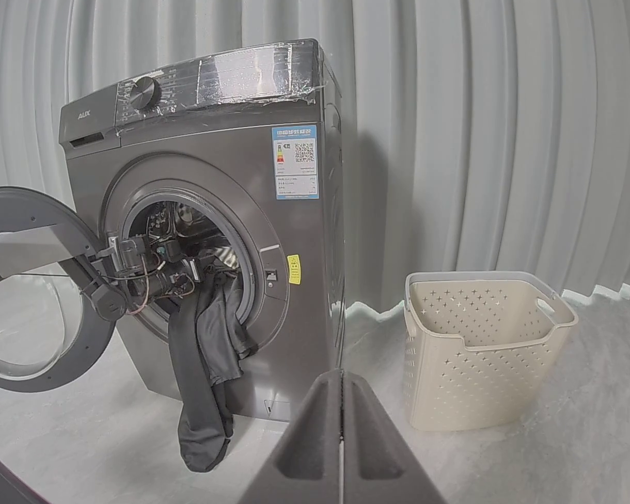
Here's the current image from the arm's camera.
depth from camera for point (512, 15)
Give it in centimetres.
Roughly 56.5 centimetres.
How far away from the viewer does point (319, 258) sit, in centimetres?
44.9 centimetres or so.
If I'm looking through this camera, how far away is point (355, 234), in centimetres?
Maybe 102.3 centimetres.
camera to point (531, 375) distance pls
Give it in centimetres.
Roughly 48.2 centimetres.
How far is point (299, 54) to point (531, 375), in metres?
Roughly 0.795 metres in a straight line.
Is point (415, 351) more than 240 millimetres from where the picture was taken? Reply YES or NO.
YES
